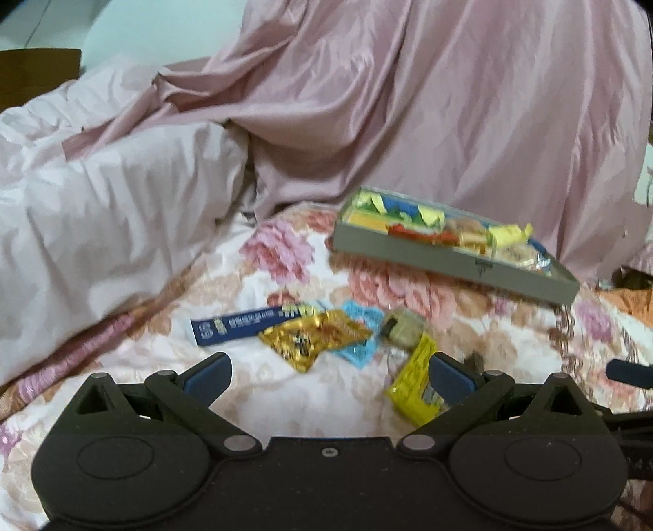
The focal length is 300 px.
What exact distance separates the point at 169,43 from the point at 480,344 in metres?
1.101

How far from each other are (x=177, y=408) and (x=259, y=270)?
0.316m

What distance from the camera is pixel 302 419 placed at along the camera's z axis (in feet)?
0.719

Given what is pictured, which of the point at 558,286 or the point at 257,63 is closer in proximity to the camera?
the point at 558,286

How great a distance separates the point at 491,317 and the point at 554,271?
0.150 meters

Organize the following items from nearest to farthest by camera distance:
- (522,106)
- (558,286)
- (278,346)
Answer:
(278,346), (558,286), (522,106)

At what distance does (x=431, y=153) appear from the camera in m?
0.612

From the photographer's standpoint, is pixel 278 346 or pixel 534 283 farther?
pixel 534 283

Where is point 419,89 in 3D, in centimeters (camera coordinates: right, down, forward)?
(20.4, -43.9, 57.5)

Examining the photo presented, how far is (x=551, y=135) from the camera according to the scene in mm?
510

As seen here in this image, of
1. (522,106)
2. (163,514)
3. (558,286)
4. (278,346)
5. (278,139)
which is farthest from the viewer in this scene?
(522,106)

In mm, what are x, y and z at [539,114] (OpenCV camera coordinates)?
(467, -372, 484)

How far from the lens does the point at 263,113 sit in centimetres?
38.5

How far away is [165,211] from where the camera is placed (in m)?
0.289

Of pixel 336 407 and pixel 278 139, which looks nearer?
pixel 336 407

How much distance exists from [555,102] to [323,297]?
0.679 metres

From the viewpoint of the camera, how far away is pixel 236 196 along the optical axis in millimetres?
485

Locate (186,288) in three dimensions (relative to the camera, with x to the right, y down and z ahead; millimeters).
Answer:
(-175, 9, 344)

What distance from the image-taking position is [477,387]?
91 millimetres

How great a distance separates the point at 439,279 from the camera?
377 mm

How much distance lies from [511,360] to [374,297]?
196mm

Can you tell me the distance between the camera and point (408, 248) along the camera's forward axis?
1.106 ft

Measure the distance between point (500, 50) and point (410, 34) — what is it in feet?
0.783
